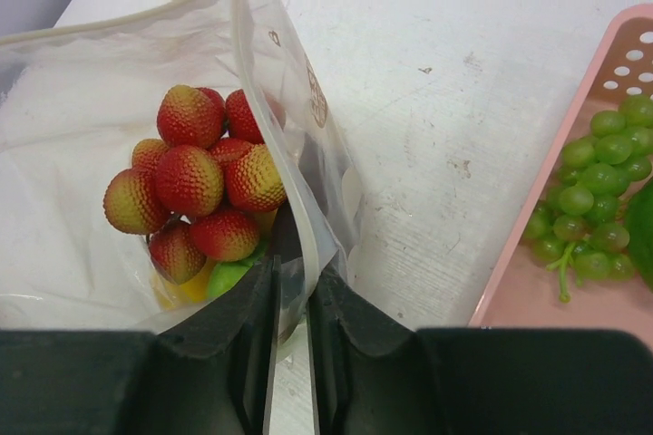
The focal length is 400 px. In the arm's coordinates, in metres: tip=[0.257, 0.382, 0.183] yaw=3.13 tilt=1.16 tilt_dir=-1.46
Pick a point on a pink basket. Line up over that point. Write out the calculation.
Pink basket: pixel (638, 65)
Going straight down, the gripper lands at: (357, 297)
Error right in the image ≈ 0.198 m
Error up in the image ≈ 0.144 m
Image right, in the arm's axes = (cos(yaw), sin(yaw)) = (cos(3.13), sin(3.13)) = (-1.000, 0.012)
Image up, in the arm's axes = (-sin(yaw), cos(yaw)) = (-0.012, -1.000)
Move = error right × image right + error up × image up = 0.198 × (-1.000, 0.012) + 0.144 × (-0.012, -1.000) = (-0.200, -0.142) m
Goal = tip + move = (0.257, 0.382) + (-0.200, -0.142) = (0.057, 0.240) m
Length of the move = √((-0.200)² + (-0.142)²) = 0.245 m
Lined up already (within 0.02 m)? 0.245 ≥ 0.02, so no
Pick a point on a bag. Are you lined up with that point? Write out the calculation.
Bag: pixel (29, 265)
Going straight down, the gripper lands at: (357, 297)
Error right in the image ≈ -0.345 m
Error up in the image ≈ 0.039 m
Image right, in the arm's axes = (cos(yaw), sin(yaw)) = (cos(3.13), sin(3.13)) = (-1.000, 0.012)
Image up, in the arm's axes = (-sin(yaw), cos(yaw)) = (-0.012, -1.000)
Move = error right × image right + error up × image up = -0.345 × (-1.000, 0.012) + 0.039 × (-0.012, -1.000) = (0.345, -0.043) m
Goal = tip + move = (0.257, 0.382) + (0.345, -0.043) = (0.602, 0.339) m
Length of the move = √(0.345² + (-0.043)²) = 0.348 m
Lined up (within 0.02 m)? 0.348 ≥ 0.02, so no
